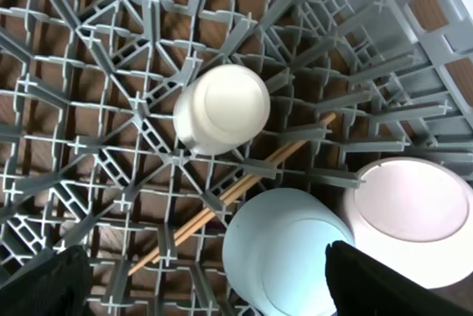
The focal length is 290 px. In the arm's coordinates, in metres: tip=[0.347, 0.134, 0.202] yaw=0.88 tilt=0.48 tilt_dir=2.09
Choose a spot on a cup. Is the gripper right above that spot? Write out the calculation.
Cup: at (222, 107)
Going straight down, the gripper lands at: (165, 189)
Error right in the image ≈ 0.033 m
Error up in the image ≈ 0.070 m
Image right, in the arm's axes = (cos(yaw), sin(yaw)) = (cos(0.88), sin(0.88)) = (0.637, 0.771)
Image up, in the arm's axes = (-sin(yaw), cos(yaw)) = (-0.771, 0.637)
Move = error right × image right + error up × image up = 0.033 × (0.637, 0.771) + 0.070 × (-0.771, 0.637) = (-0.033, 0.070) m
Goal = tip + move = (0.347, 0.134) + (-0.033, 0.070) = (0.314, 0.204) m
Distance to move = √((-0.033)² + 0.070²) = 0.077 m
Lined up (within 0.02 m)? 0.077 ≥ 0.02, so no
